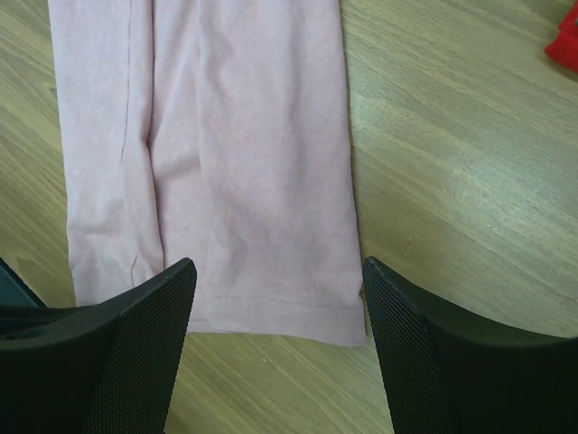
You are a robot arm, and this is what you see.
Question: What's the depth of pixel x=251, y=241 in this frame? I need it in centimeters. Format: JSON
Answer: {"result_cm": 25.8}

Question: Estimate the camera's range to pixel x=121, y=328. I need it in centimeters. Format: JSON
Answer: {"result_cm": 8.6}

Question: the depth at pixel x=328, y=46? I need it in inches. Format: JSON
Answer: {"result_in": 8.9}

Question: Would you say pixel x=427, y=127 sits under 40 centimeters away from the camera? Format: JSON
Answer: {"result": true}

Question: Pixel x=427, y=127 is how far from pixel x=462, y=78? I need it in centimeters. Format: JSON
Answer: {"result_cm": 3.3}

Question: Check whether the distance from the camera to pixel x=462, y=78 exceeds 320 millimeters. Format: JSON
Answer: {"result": false}

